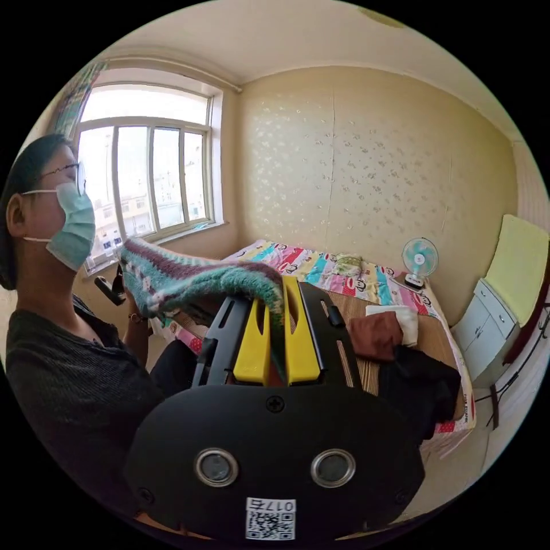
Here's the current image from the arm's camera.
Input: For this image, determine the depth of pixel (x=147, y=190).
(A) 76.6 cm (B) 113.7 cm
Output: B
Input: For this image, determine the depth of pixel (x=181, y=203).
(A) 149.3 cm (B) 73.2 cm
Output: A
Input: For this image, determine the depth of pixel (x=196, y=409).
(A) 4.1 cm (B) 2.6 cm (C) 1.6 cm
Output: A
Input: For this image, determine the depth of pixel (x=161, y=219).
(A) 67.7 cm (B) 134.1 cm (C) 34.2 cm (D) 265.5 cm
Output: B
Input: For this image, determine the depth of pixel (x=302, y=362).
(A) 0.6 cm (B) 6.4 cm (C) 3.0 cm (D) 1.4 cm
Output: B
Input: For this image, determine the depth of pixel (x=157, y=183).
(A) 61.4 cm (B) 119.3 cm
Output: B
